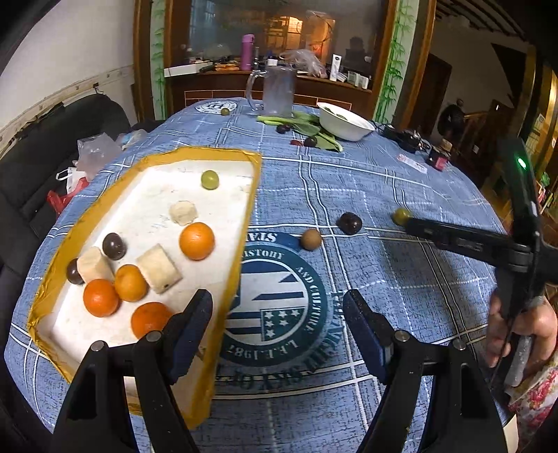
Operator: How far does the camera sit from point 285,371?
Robot: Somewhere near 13.6 centimeters.
Operator: What is the depth separation between point 157,192 and point 336,169, the farther of the two?
Robot: That's about 7.4 centimeters.
Operator: Point 336,169 is how far from point 316,77?
Robot: Roughly 91.9 centimeters in a straight line.
Operator: Length of the straight line joining point 454,231 and point 157,192?
Robot: I get 33.4 centimeters.
Operator: distance from camera to point 454,231?
Robot: Depth: 12.5 centimeters.
